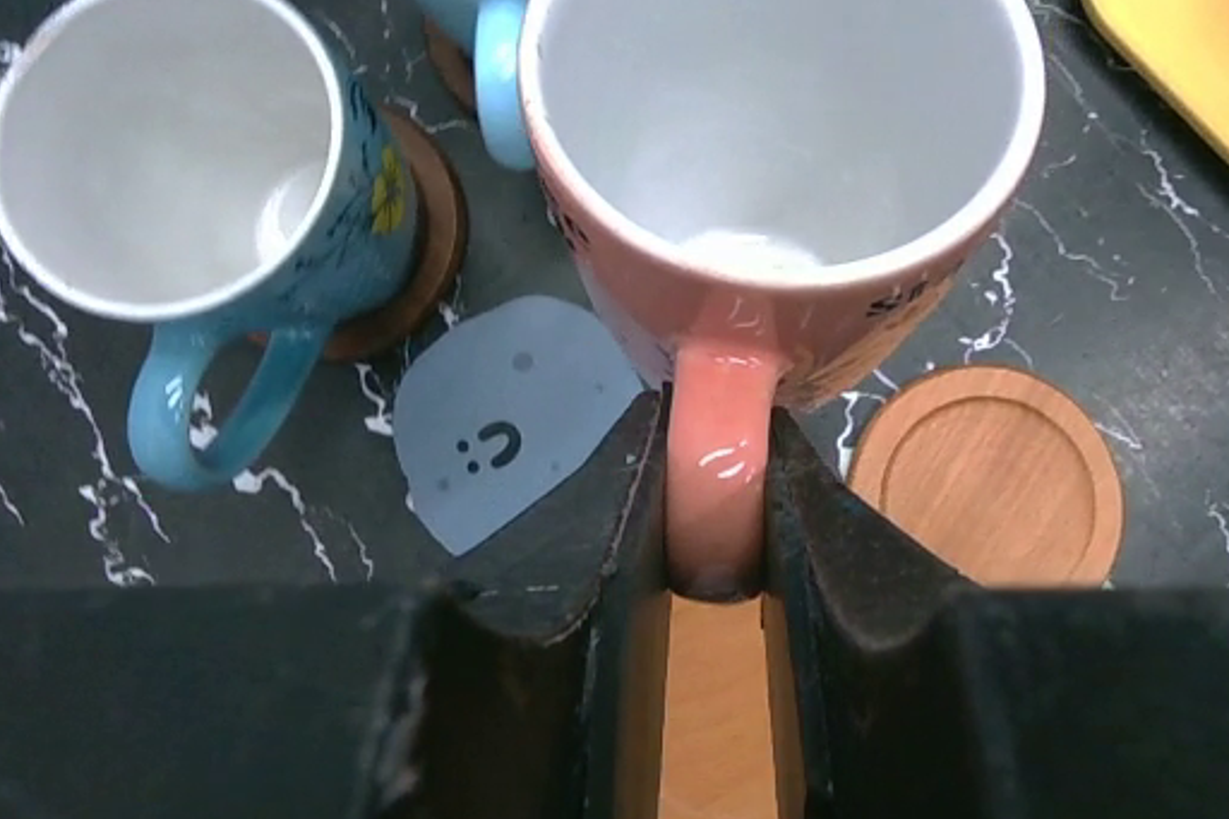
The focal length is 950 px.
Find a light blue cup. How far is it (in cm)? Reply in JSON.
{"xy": [195, 176], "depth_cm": 27.5}
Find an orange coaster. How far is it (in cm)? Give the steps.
Location: (978, 459)
Opposite edges: (896, 397), (1111, 558)
Apparent size = sqrt((1111 - 896)**2 + (558 - 397)**2) = 269 px
Actual size ~ 8.5 cm
Distance from the camera = focal length * actual size / apparent size = 950 * 8.5 / 269 = 30.0 cm
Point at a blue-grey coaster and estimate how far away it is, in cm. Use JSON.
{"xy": [514, 397], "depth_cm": 31.0}
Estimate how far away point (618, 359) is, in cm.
31.3
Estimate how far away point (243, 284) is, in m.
0.20
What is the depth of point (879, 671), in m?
0.04
